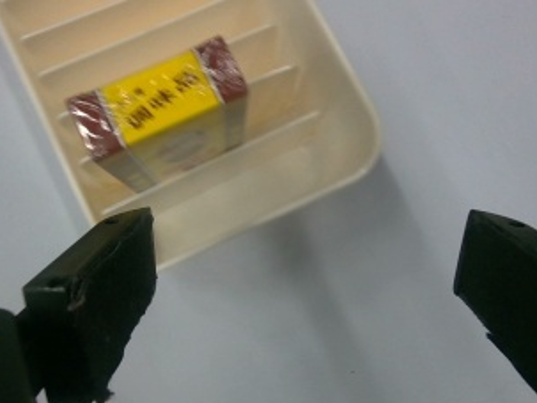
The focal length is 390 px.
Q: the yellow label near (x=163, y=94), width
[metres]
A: 0.021 m
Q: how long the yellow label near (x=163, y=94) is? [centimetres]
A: 3.3 cm
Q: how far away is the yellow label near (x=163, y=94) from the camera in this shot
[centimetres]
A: 13.1 cm
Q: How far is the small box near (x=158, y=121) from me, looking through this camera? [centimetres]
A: 13.0 cm
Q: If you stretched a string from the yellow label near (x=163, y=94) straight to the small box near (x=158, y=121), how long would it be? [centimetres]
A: 0.9 cm
